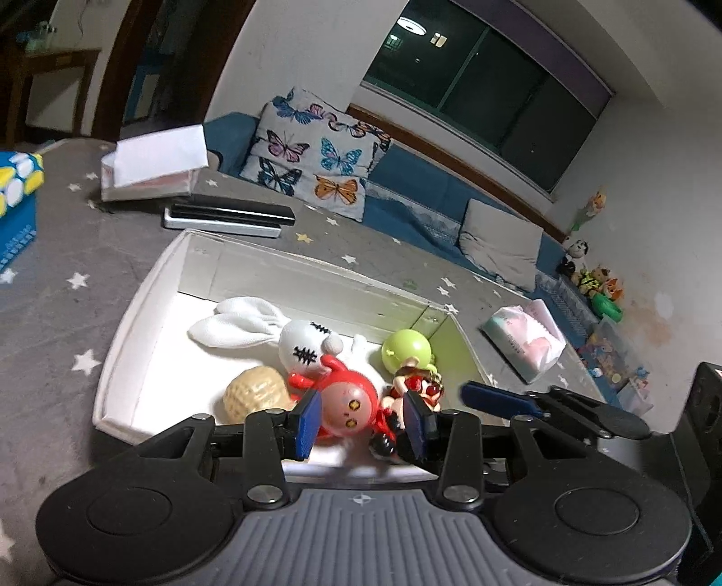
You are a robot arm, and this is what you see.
Question: From the camera, how far is pixel column 165, row 464?
Answer: Roughly 0.2 feet.

Question: Along the viewing direction, how far away is pixel column 535, row 261?
Answer: Roughly 6.7 feet.

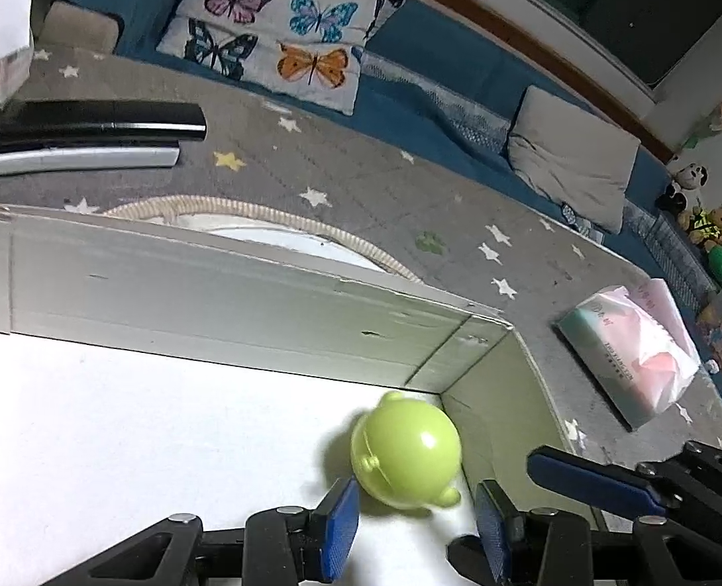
Question: From the camera, how far is pixel column 112, row 16?
Answer: Roughly 2.9 feet.

Question: Along the viewing direction, how far away is pixel column 591, row 155?
Answer: Roughly 6.0 feet.

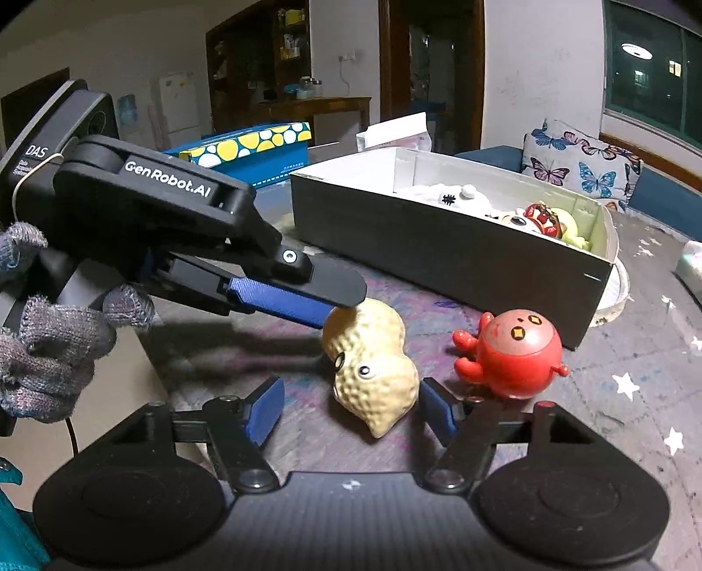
Question: From the camera, how far is pixel column 288, row 78?
Answer: Roughly 9.2 feet.

Question: Along the viewing direction, how far away is pixel column 146, row 320?
Answer: Roughly 0.4 feet.

